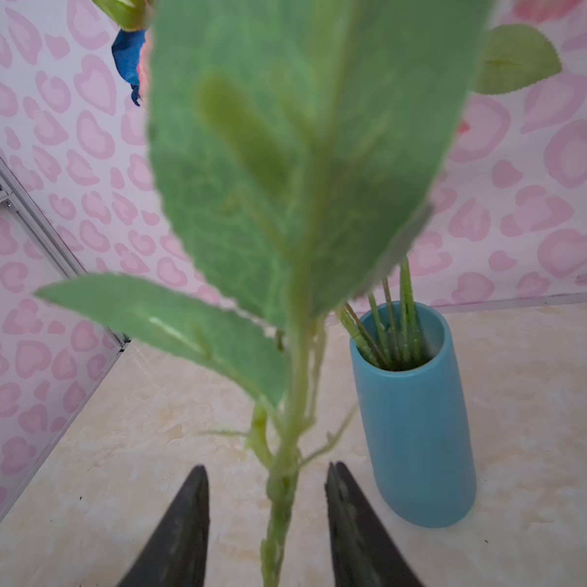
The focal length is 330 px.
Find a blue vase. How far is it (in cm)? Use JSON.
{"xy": [413, 412], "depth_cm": 23.1}
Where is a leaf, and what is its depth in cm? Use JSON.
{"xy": [518, 57], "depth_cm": 19.4}
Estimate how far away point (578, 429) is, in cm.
34.5
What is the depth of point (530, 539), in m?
0.297
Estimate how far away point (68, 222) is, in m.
0.687
